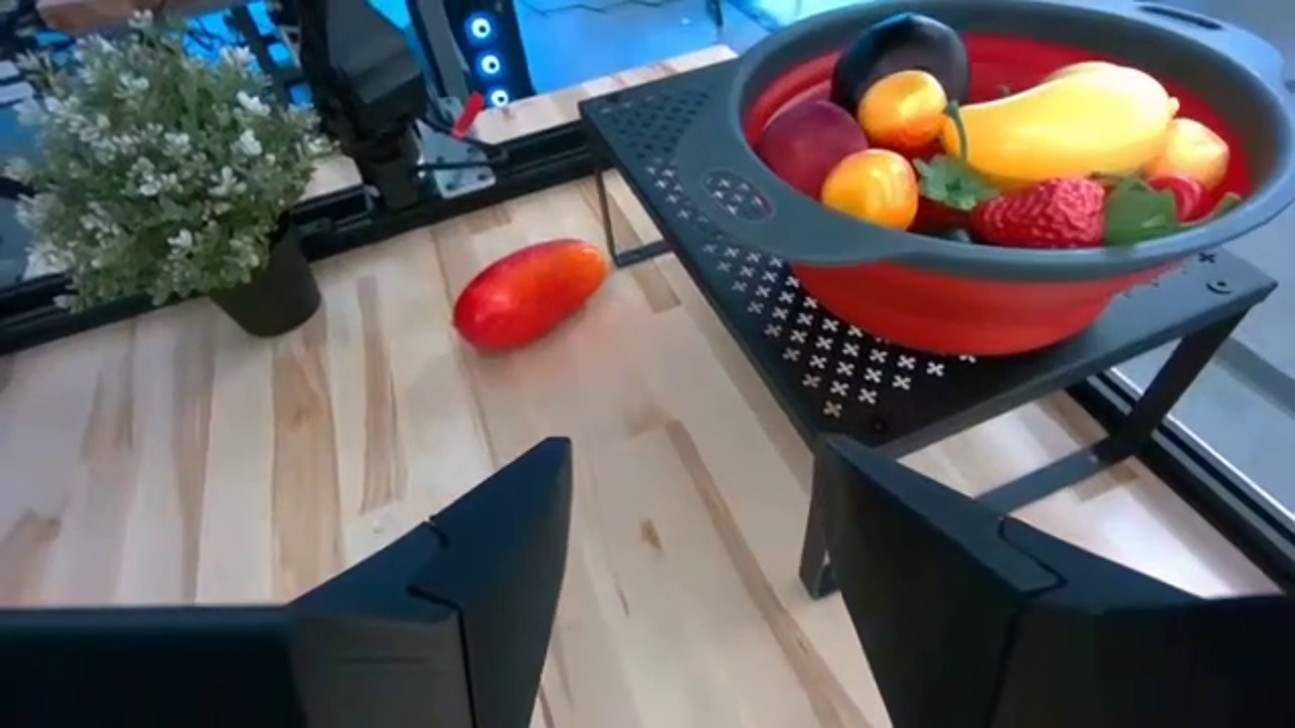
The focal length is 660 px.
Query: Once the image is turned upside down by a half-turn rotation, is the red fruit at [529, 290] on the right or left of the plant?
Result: left
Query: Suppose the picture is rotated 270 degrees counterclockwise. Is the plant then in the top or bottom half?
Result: top
